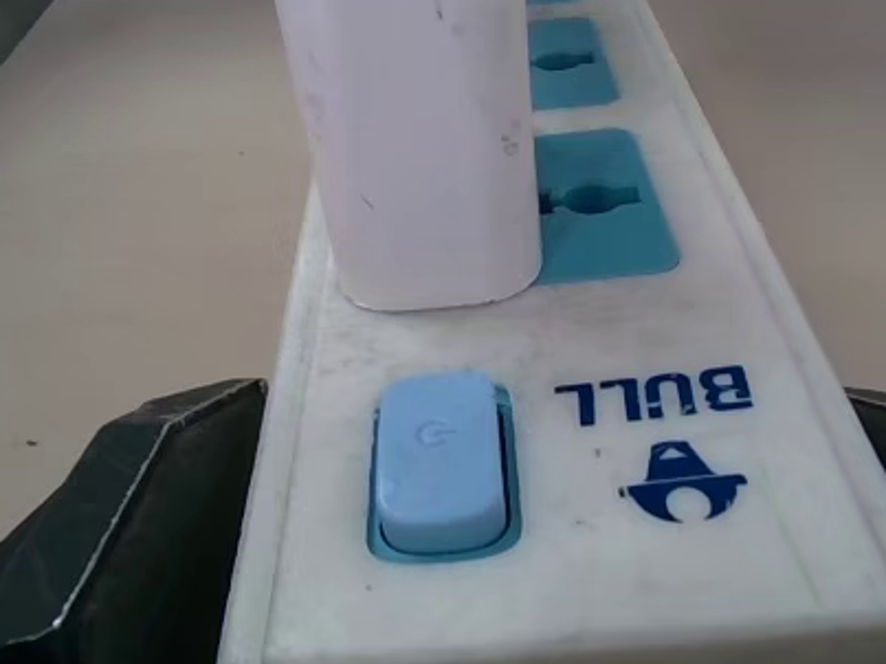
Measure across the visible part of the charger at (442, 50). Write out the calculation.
Real span ~ 2.1 cm
Endpoints: (289, 59), (529, 45)
Span in pixels = sqrt((529 - 289)**2 + (59 - 45)**2) = 240 px
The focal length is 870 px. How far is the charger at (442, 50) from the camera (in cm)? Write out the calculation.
Distance = focal length * real span / span in pixels = 870 * 2.1 / 240 = 7.6 cm
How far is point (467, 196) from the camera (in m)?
0.080
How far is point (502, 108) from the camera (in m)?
0.076
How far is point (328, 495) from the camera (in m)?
0.072
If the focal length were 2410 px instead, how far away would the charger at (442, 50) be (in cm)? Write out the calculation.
Distance = focal length * real span / span in pixels = 2410 * 2.1 / 240 = 21.1 cm
